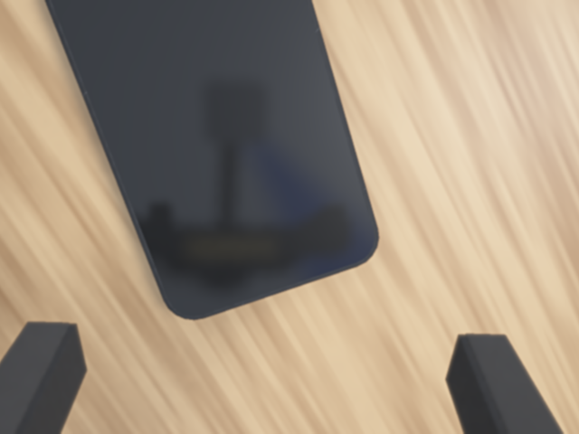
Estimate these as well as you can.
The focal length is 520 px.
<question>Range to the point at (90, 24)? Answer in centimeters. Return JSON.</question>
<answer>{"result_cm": 13.9}</answer>
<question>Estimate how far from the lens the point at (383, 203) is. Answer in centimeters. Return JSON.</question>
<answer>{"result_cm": 16.5}</answer>
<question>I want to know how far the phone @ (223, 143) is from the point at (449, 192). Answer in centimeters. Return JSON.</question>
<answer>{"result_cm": 7.4}</answer>
